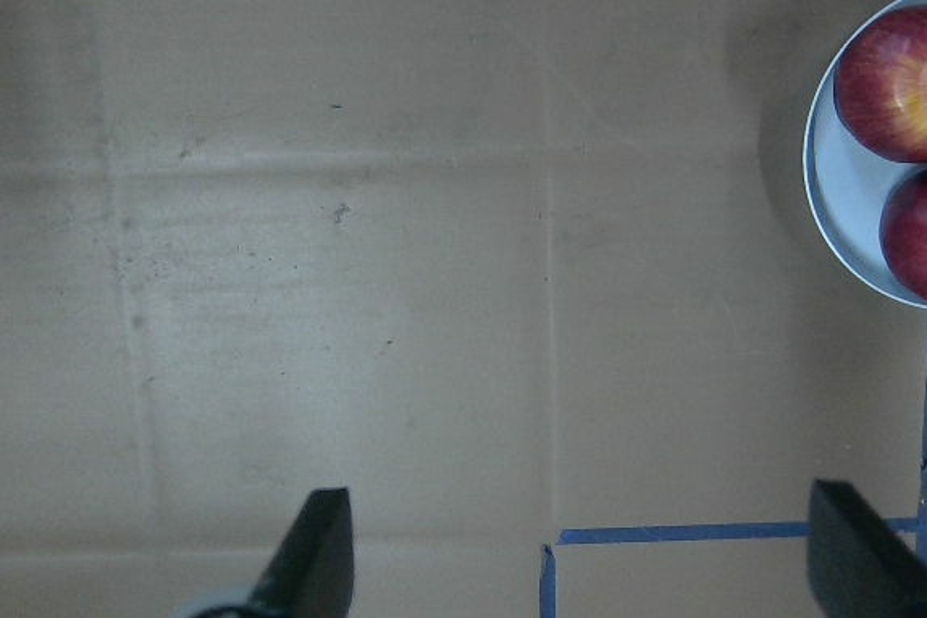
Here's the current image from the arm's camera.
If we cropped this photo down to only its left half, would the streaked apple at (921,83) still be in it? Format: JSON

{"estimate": "no"}

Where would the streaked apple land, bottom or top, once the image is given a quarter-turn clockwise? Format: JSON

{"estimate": "bottom"}

